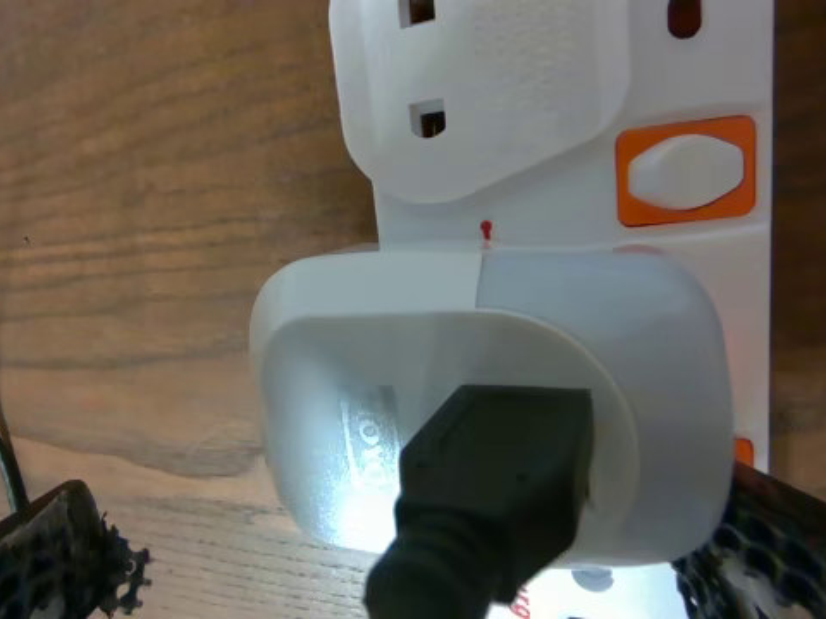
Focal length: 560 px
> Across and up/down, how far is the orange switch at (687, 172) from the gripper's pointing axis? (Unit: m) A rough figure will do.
Right: 0.05 meters / up: 0.05 meters.
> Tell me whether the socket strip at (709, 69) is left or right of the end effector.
Right.
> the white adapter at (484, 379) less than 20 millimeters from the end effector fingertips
No.
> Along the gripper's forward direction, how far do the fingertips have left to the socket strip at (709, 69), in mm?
21 millimeters.
